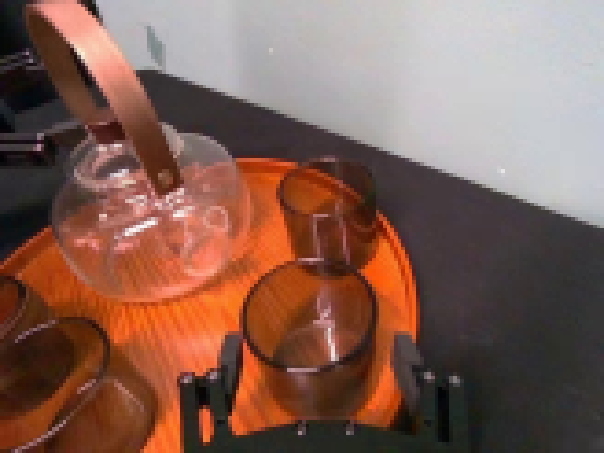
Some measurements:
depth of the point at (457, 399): 0.143 m.
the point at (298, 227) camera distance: 0.254 m.
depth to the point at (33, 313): 0.217 m.
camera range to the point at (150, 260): 0.241 m.
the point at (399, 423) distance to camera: 0.187 m.
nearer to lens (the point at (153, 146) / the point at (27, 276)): The point at (153, 146).
